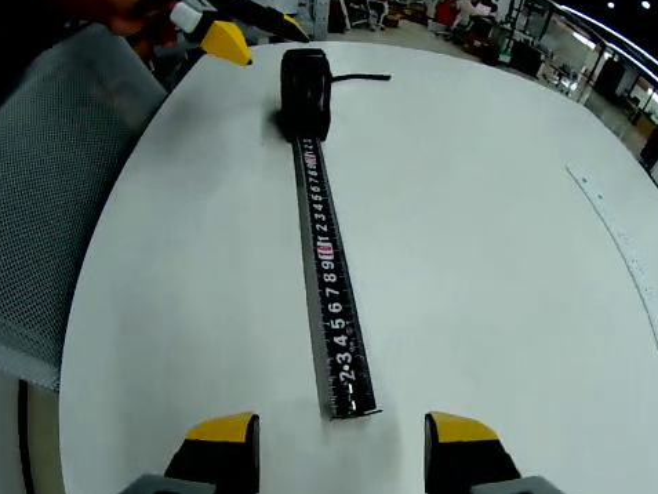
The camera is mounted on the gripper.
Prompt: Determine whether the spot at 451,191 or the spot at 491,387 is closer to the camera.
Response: The spot at 491,387, by the look of it.

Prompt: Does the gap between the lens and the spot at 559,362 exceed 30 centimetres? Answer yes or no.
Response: No

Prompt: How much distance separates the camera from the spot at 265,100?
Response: I'd say 33 centimetres.

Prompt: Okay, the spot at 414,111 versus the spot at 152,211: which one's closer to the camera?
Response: The spot at 152,211 is closest.

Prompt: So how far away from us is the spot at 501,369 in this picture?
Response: Around 15 centimetres.

